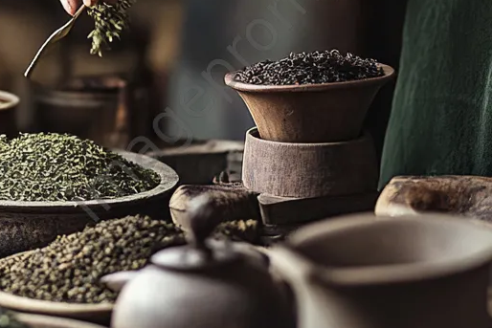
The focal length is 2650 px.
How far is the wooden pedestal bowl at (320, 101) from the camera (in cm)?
182.5
